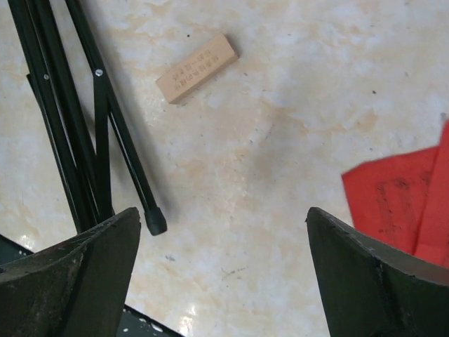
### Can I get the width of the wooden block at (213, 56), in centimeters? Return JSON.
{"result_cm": 2.6}

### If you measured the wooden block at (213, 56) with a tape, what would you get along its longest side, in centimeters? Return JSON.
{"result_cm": 7.4}

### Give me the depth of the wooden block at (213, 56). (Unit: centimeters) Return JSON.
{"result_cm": 26.2}

